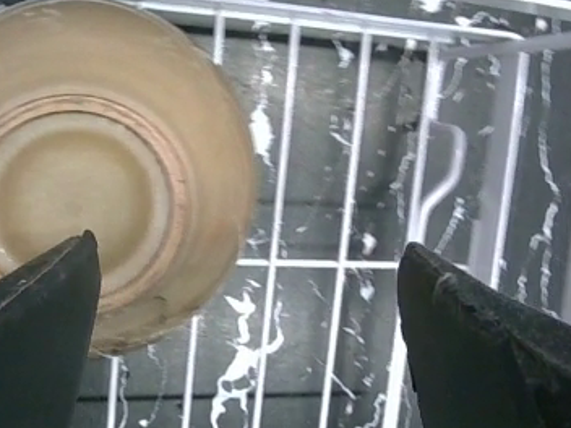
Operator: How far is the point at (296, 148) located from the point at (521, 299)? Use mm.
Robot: 135 mm
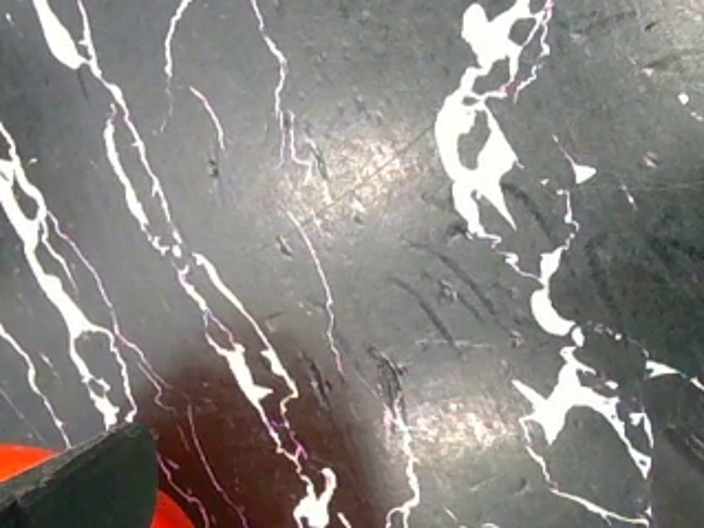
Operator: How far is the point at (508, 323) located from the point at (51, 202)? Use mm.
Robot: 145 mm
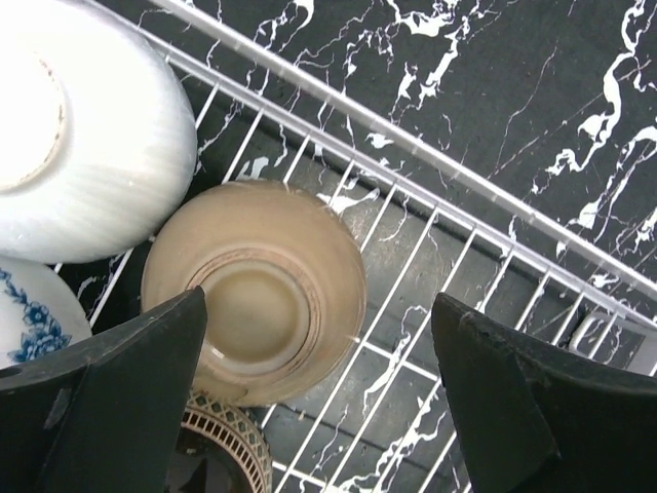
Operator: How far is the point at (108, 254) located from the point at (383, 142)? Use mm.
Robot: 171 mm
